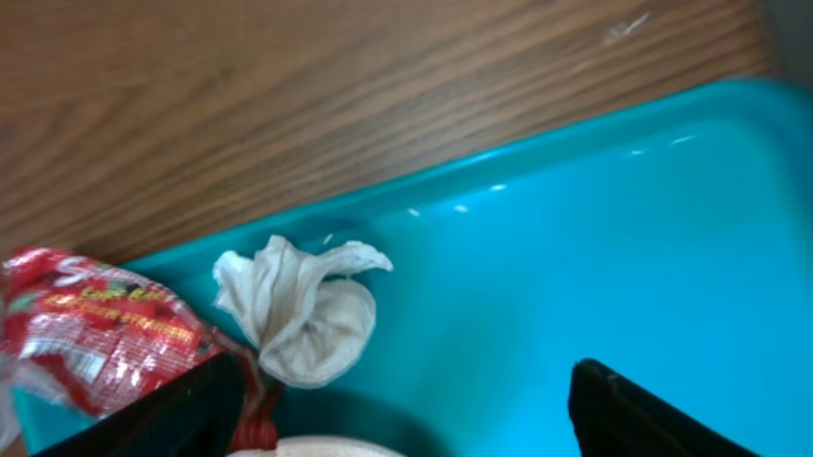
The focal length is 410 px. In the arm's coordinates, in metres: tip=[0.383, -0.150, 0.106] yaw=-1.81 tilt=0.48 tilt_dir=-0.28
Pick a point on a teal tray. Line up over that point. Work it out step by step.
Teal tray: at (602, 241)
Where the gripper would land: (401, 300)
Error right in the image: about 0.103 m
Error up in the image: about 0.030 m
Image right, in the arm's axes = (cos(yaw), sin(yaw)) = (cos(-1.81), sin(-1.81)) = (-0.237, -0.972)
Image up, in the arm's axes = (-sin(yaw), cos(yaw)) = (0.972, -0.237)
Move = error right * image right + error up * image up = 0.103 * (-0.237, -0.972) + 0.030 * (0.972, -0.237) = (0.005, -0.107) m
New position = tip + move = (0.383, -0.150) + (0.005, -0.107) = (0.388, -0.257) m
Distance to move = sqrt(0.005^2 + (-0.107)^2) = 0.107 m
Lined up before moving (within 0.02 m)? 0.107 >= 0.02, so no
